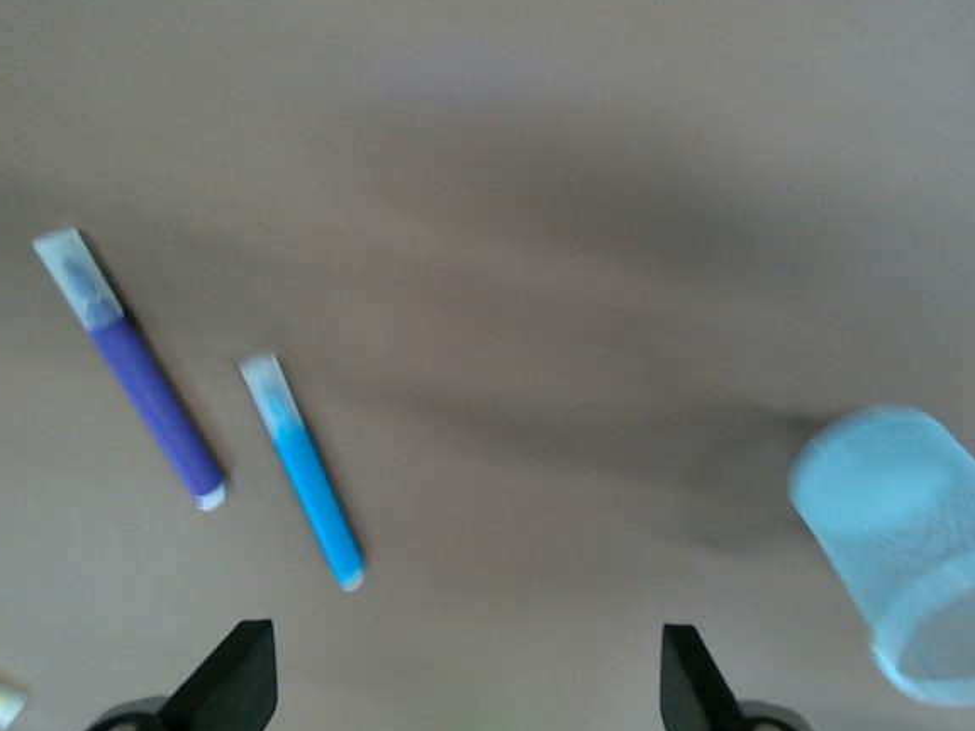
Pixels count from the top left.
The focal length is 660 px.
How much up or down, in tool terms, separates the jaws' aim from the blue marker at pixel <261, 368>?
0.060 meters up in the wrist view.
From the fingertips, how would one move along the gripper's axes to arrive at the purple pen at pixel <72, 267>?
Move the gripper 0.159 meters to the left, 0.100 meters up and 0.098 meters forward.
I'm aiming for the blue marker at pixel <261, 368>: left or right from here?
left
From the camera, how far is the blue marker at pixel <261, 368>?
Roughly 0.281 meters.
